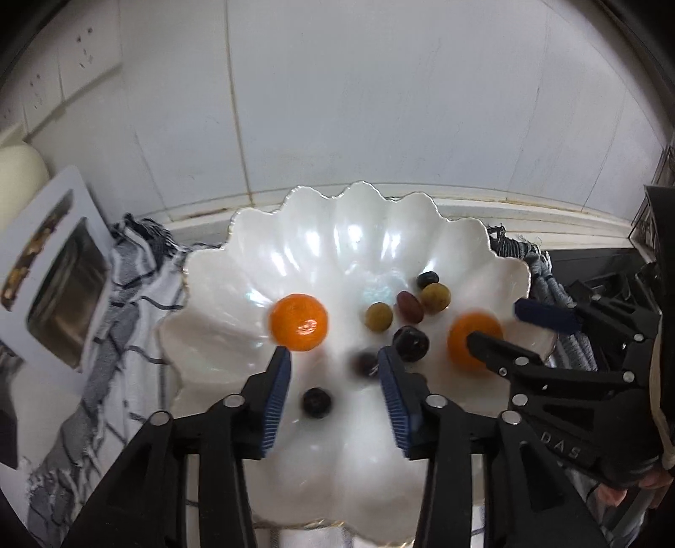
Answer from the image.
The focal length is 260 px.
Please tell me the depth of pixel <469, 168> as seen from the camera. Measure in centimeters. 25.9 centimeters
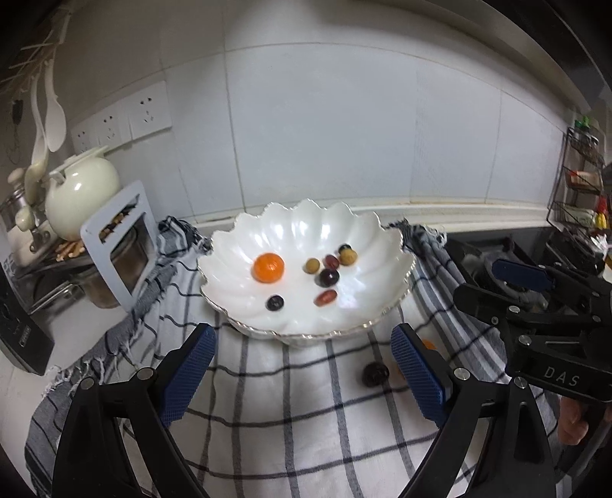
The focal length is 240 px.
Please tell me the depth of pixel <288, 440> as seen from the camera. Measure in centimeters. 17.4 centimeters
